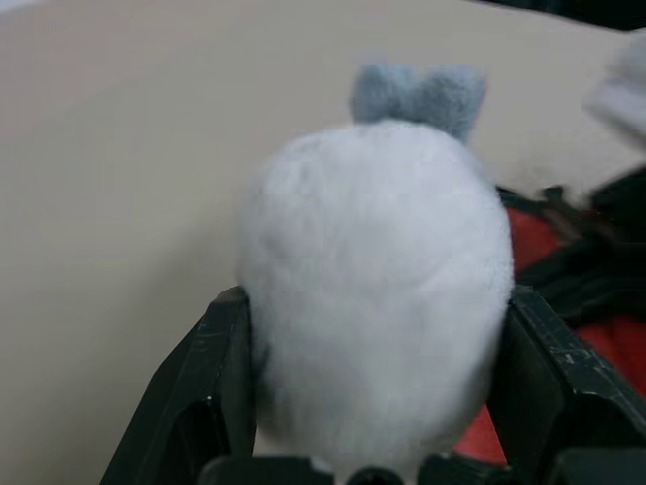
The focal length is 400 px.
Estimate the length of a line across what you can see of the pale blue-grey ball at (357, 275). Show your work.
Physical size ≈ 5.5 cm
Edge pixels: (237, 275), (513, 275)
Apparent size = 513 - 237 = 276 px
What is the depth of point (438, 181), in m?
0.075
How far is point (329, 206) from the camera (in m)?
0.072
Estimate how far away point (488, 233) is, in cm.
7.5
